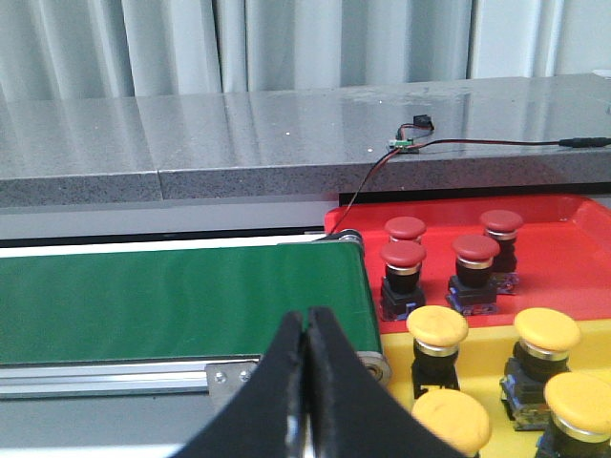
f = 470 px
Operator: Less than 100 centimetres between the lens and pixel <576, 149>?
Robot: yes
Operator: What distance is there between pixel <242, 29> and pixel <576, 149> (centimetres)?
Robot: Pixel <576, 149> lies at a distance from pixel <242, 29> of about 79.5 centimetres.
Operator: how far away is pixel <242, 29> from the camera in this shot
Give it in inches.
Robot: Measured from the camera, pixel <242, 29> is 43.1 inches away.
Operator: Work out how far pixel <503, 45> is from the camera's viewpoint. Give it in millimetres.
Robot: Relative to the camera, pixel <503, 45> sits at a depth of 1098 millimetres.
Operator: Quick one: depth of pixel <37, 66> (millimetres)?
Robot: From the lens, pixel <37, 66> is about 1186 millimetres away.
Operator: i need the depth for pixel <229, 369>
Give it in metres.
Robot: The estimated depth of pixel <229, 369> from the camera is 0.295 metres.
